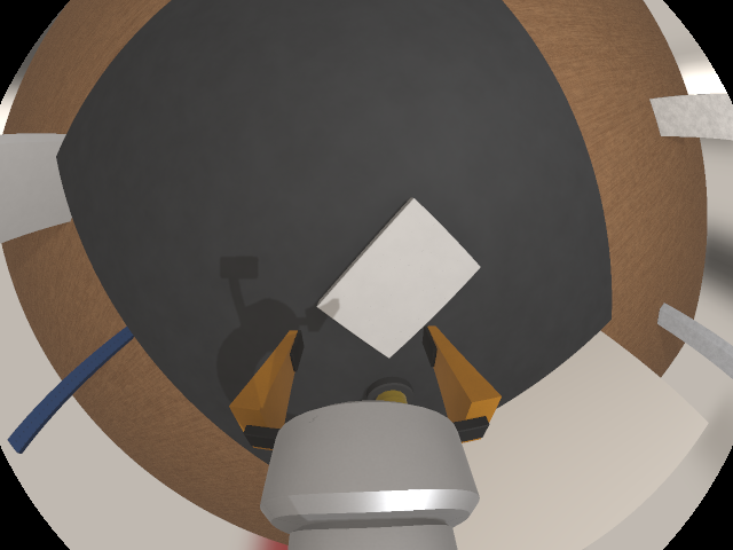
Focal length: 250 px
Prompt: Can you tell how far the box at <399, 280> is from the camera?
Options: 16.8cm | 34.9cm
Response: 34.9cm

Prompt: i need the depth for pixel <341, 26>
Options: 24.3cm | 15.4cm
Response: 24.3cm

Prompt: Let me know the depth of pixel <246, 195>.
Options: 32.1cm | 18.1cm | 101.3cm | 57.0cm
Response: 32.1cm

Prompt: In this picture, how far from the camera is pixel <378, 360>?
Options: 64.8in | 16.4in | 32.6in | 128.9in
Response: 16.4in

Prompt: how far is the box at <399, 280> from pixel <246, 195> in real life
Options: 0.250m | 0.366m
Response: 0.250m

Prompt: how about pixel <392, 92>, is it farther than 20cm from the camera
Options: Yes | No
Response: Yes

